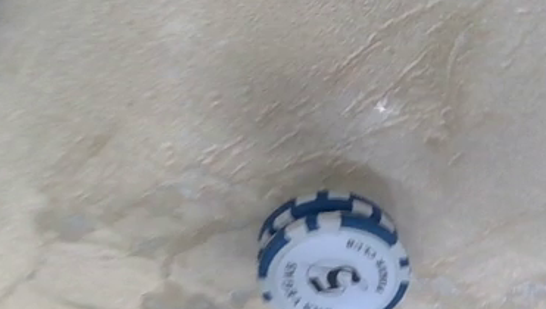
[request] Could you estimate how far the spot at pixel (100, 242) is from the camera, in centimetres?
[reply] 18.0 centimetres or so.
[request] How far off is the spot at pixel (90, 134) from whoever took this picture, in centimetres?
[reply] The depth is 16.1 centimetres.
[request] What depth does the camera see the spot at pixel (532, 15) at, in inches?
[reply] It's roughly 5.6 inches from the lens.
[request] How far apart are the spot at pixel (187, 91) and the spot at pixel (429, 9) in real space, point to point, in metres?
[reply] Estimated: 0.058 metres.
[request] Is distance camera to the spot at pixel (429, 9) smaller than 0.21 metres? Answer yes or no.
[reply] Yes.
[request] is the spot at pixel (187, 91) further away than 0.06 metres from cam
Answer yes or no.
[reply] Yes.
